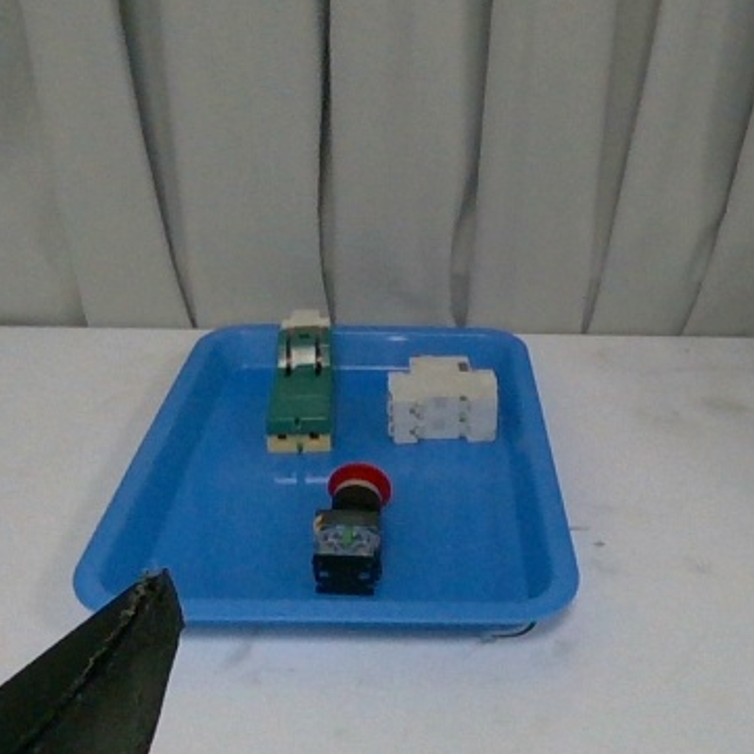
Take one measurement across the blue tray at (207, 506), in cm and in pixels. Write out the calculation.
Real span ≈ 26.3 cm
Edge pixels: (128, 472), (556, 481)
Apparent span = sqrt((556 - 128)^2 + (481 - 472)^2) = 428 px
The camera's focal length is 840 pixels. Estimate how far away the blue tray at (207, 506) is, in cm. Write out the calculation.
Distance = focal length * real span / apparent span = 840 * 26.3 / 428 = 51.6 cm
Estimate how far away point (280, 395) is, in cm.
59.5
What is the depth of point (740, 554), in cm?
50.2
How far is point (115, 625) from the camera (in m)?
0.09
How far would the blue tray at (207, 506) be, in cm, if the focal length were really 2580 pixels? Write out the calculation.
Distance = focal length * real span / apparent span = 2580 * 26.3 / 428 = 158.5 cm
